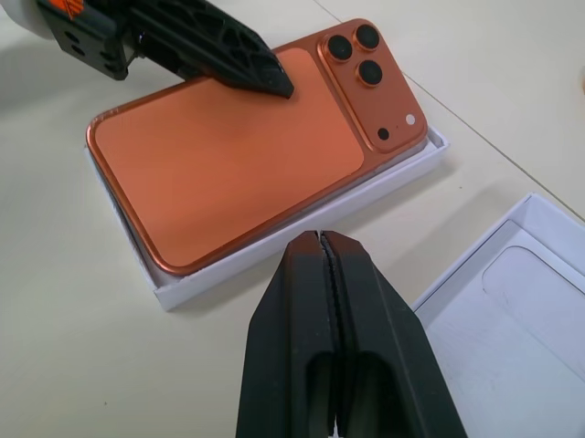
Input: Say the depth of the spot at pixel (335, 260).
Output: It's 7.7 cm away.
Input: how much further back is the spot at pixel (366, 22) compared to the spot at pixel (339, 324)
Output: I'd say 14.0 cm.
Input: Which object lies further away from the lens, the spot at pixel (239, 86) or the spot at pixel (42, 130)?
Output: The spot at pixel (42, 130) is farther.
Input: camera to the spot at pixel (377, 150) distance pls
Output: Approximately 19.4 cm.
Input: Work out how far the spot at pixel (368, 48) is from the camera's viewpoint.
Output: Around 19.9 cm.
